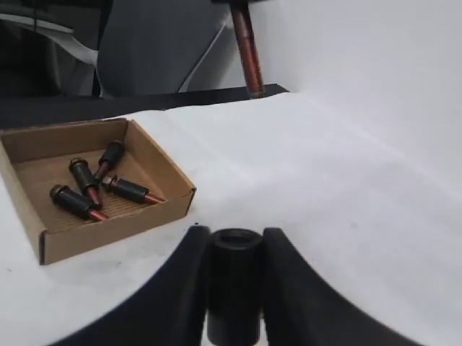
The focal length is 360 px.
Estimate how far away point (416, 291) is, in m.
0.404
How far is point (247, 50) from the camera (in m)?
0.179
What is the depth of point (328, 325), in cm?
6.5
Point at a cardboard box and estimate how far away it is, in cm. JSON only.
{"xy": [36, 154], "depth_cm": 40.9}
